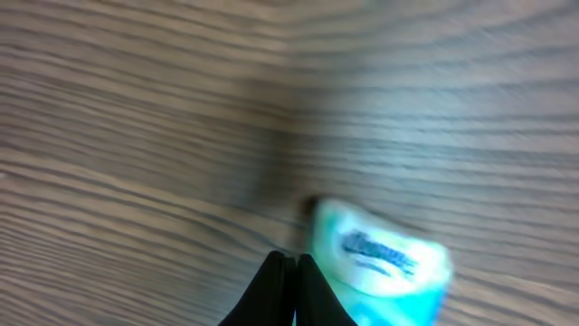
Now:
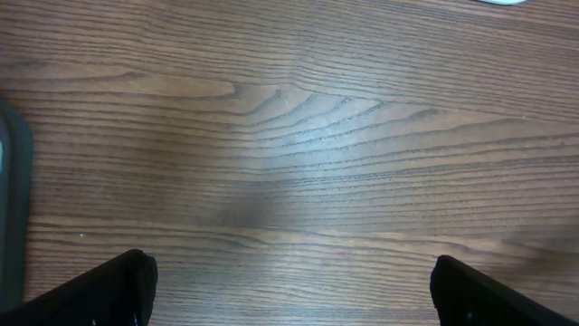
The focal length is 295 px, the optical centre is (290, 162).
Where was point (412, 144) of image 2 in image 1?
out of view
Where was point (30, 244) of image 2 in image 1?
out of view
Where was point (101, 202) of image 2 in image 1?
[38, 129]
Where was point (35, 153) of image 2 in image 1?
out of view
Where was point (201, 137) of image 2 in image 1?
[199, 40]
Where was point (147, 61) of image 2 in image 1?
out of view
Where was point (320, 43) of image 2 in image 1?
out of view
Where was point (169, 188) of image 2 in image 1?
[137, 122]
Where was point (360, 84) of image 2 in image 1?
out of view
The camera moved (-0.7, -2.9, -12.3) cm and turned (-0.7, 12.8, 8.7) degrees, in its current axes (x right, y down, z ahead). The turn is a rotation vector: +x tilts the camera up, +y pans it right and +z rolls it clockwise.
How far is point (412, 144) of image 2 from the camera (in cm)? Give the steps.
In image 1: out of view, so can't triangulate
Depth ≈ 27.2 cm
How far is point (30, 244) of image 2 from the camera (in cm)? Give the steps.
In image 1: out of view, so can't triangulate
Depth ≈ 23.6 cm
